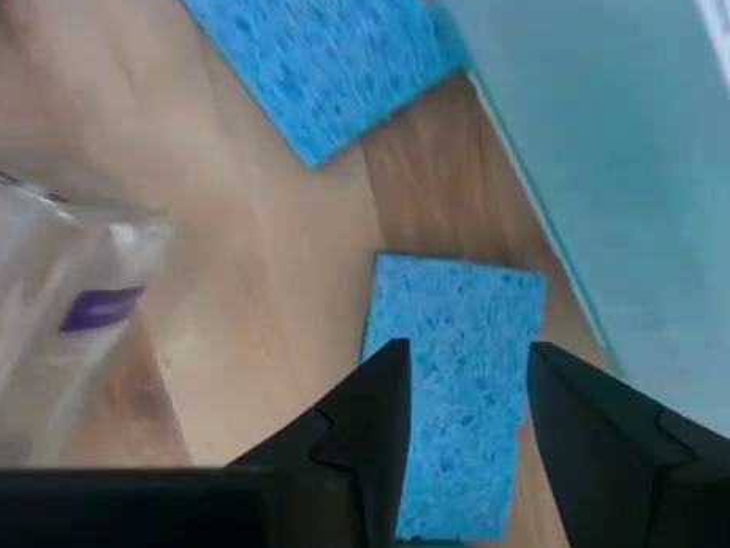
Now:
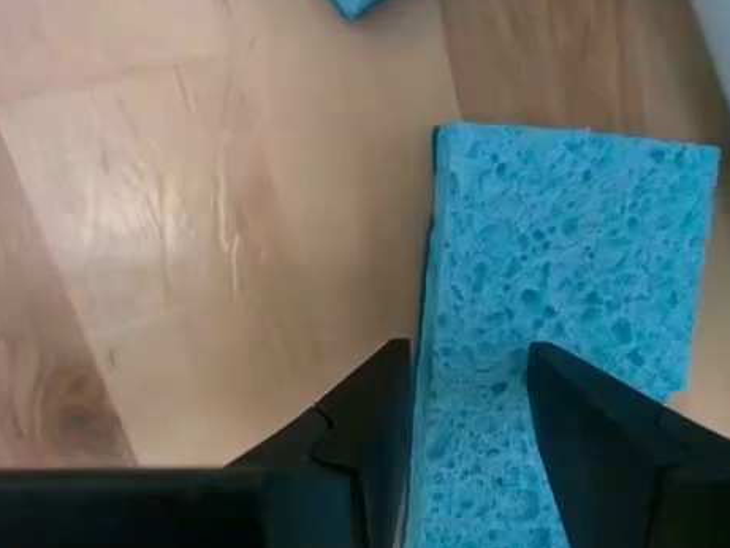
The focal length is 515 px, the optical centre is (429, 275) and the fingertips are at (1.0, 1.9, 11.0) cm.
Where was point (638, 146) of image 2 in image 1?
[494, 272]
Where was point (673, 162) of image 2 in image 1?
[516, 283]
